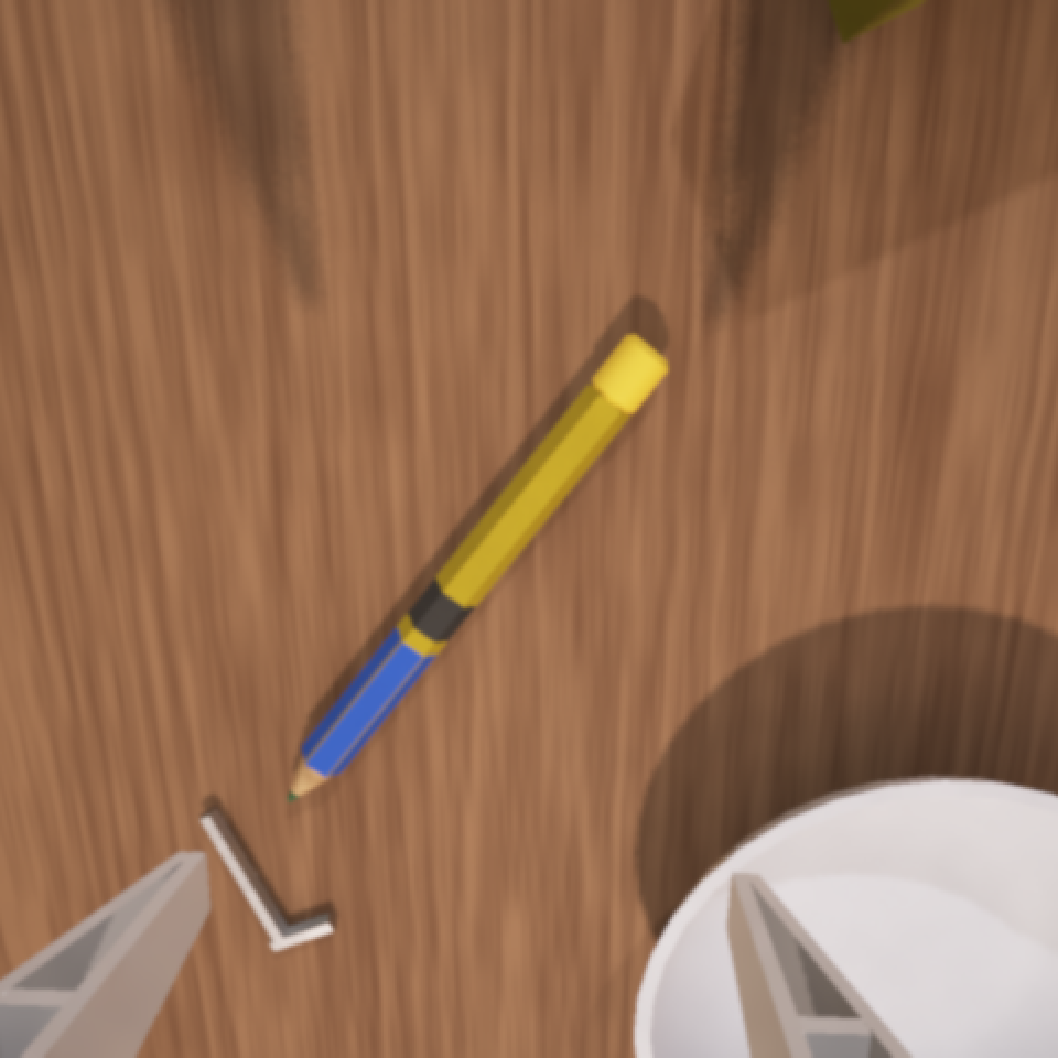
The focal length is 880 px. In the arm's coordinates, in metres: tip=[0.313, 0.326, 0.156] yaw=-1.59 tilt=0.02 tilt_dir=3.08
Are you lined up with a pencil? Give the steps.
Pencil: pixel (481, 558)
Where the gripper would land: (514, 637)
Gap right in the picture ~ -0.006 m
Gap up in the picture ~ 0.019 m
Picture right, in the arm's axes = (cos(yaw), sin(yaw)) = (cos(-1.59), sin(-1.59)) = (-0.019, -1.000)
Picture up, in the arm's axes = (-sin(yaw), cos(yaw)) = (1.000, -0.019)
Move = gap right * picture right + gap up * picture up = -0.006 * (-0.019, -1.000) + 0.019 * (1.000, -0.019) = (0.019, 0.006) m
Target = tip + move = (0.313, 0.326) + (0.019, 0.006) = (0.332, 0.332) m
Length of the move = sqrt(0.019**2 + 0.006**2) = 0.01992 m
Lined up (within 0.02 m)? 0.01992 < 0.02, so yes
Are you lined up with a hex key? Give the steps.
Hex key: pixel (258, 891)
Where the gripper would land: (514, 637)
Gap right in the picture ~ -0.054 m
Gap up in the picture ~ -0.060 m
Picture right, in the arm's axes = (cos(yaw), sin(yaw)) = (cos(-1.59), sin(-1.59)) = (-0.019, -1.000)
Picture up, in the arm's axes = (-sin(yaw), cos(yaw)) = (1.000, -0.019)
Move = gap right * picture right + gap up * picture up = -0.054 * (-0.019, -1.000) + (-0.060) * (1.000, -0.019) = (-0.059, 0.055) m
Target = tip + move = (0.313, 0.326) + (-0.059, 0.055) = (0.254, 0.381) m
Length of the move = sqrt((-0.059)**2 + 0.055**2) = 0.081 m
Lined up (within 0.02 m)? 0.081 >= 0.02, so no
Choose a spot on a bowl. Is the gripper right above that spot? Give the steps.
Bowl: pixel (953, 929)
Where the gripper would land: (514, 637)
Gap right in the picture ~ 0.096 m
Gap up in the picture ~ -0.062 m
Picture right, in the arm's axes = (cos(yaw), sin(yaw)) = (cos(-1.59), sin(-1.59)) = (-0.019, -1.000)
Picture up, in the arm's axes = (-sin(yaw), cos(yaw)) = (1.000, -0.019)
Move = gap right * picture right + gap up * picture up = 0.096 * (-0.019, -1.000) + (-0.062) * (1.000, -0.019) = (-0.064, -0.095) m
Target = tip + move = (0.313, 0.326) + (-0.064, -0.095) = (0.249, 0.231) m
Length of the move = sqrt((-0.064)**2 + (-0.095)**2) = 0.115 m
Lined up (within 0.02 m)? 0.115 >= 0.02, so no
